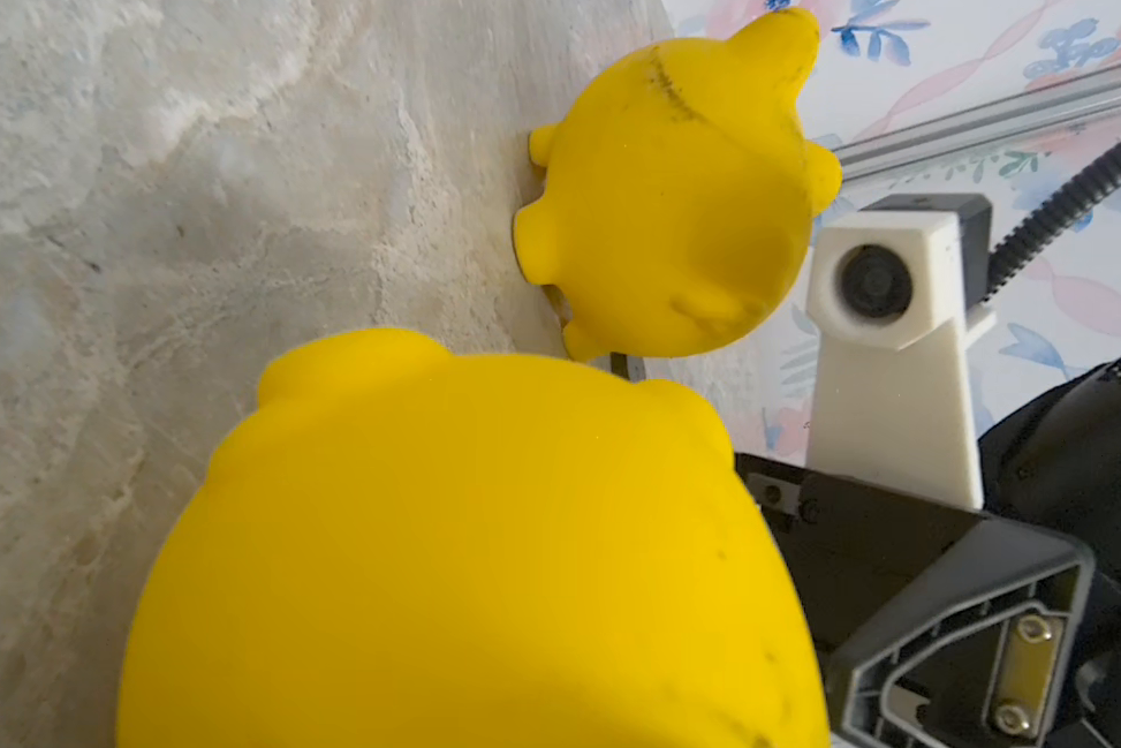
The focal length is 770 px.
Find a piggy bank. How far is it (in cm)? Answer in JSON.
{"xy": [691, 188], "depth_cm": 25.2}
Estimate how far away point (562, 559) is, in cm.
8.3
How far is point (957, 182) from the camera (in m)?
0.81
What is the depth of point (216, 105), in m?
0.16
